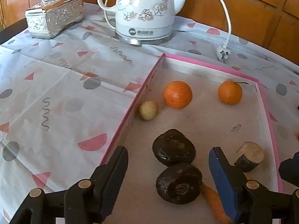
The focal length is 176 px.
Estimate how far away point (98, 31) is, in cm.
42.4
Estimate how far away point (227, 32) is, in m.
0.48
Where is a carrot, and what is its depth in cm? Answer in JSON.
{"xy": [215, 204], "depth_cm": 14.8}
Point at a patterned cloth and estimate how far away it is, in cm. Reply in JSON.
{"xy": [41, 98], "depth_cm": 23.1}
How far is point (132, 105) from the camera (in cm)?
21.1
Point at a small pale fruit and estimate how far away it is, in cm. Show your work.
Pixel: (148, 110)
Opposite edges: (137, 110), (159, 110)
Size in the image = 159 − 137 = 22 px
Actual size ≈ 2.7 cm
Distance from the camera = focal length × actual size ÷ size in the image = 176 × 2.7 ÷ 22 = 21.6 cm
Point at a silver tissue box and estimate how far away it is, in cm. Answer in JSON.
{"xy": [55, 16], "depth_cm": 36.9}
